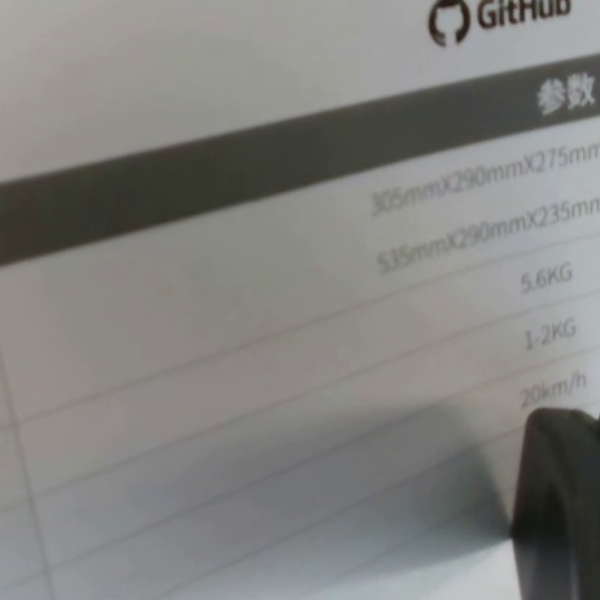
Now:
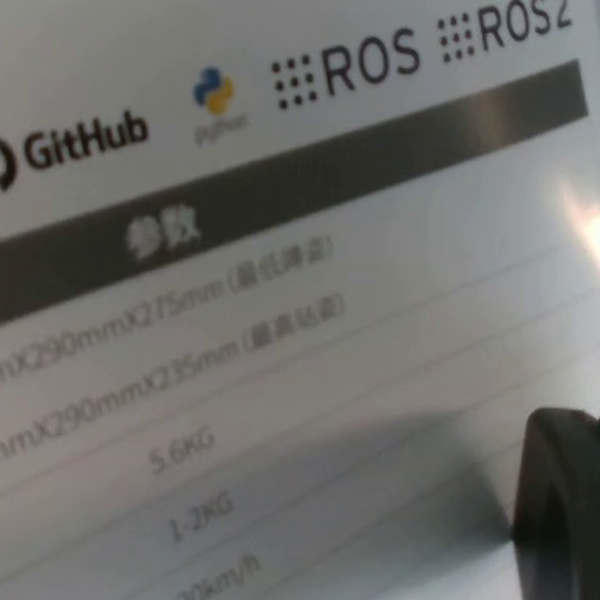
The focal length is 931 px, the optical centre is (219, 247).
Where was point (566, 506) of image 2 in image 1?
on the gripper
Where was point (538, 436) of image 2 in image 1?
on the gripper
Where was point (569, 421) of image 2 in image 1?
on the gripper
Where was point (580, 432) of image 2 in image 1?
on the gripper
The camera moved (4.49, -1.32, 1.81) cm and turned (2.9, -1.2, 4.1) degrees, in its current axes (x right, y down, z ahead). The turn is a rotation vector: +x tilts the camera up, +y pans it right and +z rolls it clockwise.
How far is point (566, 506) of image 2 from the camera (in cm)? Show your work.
Same point in image 1: it moves with the camera, so can't triangulate
Depth by eye ≈ 9.0 cm
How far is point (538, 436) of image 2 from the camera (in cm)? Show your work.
Same point in image 1: it moves with the camera, so can't triangulate
Depth by eye ≈ 10.6 cm
